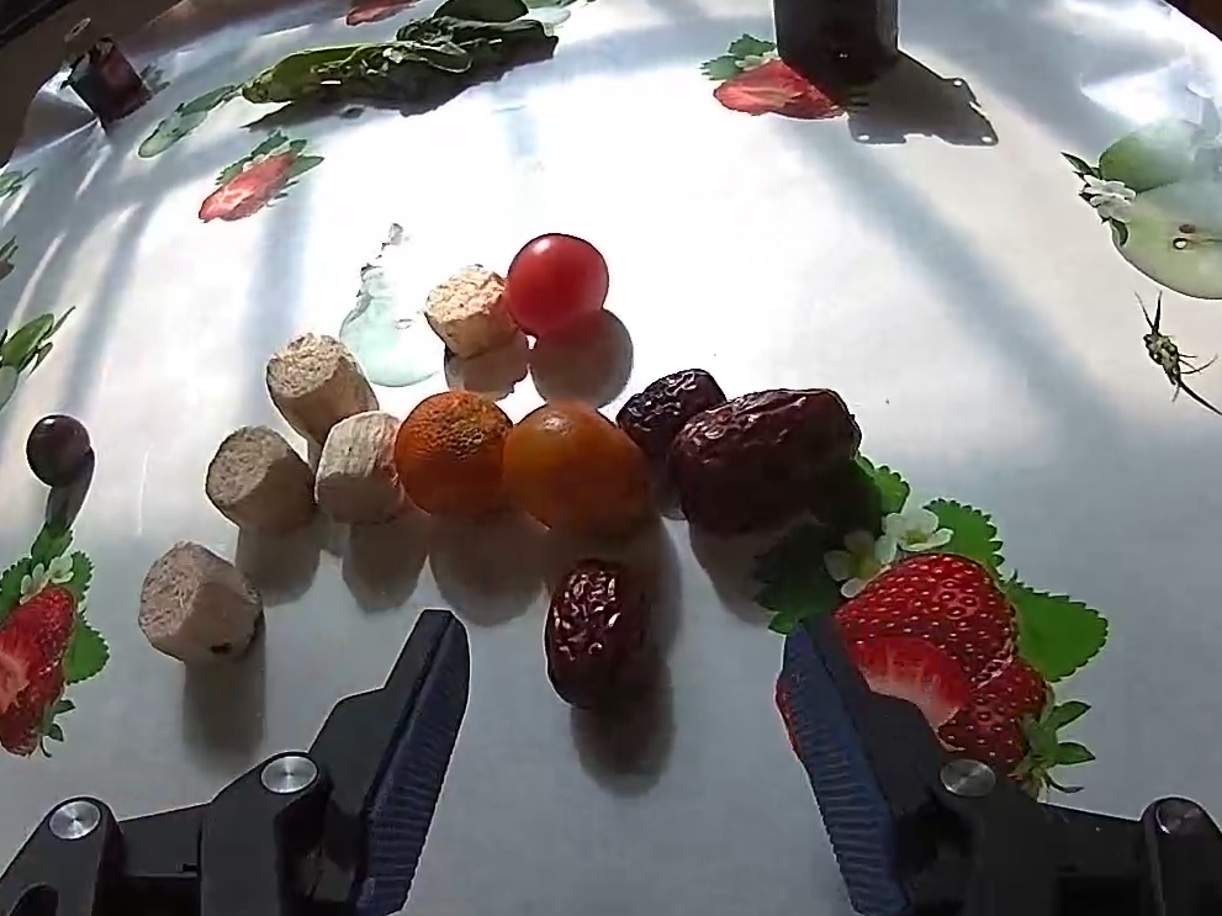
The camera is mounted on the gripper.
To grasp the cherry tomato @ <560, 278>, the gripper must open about 29 mm.
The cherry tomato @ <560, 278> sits 204 mm from the camera.
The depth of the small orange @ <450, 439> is 170 mm.
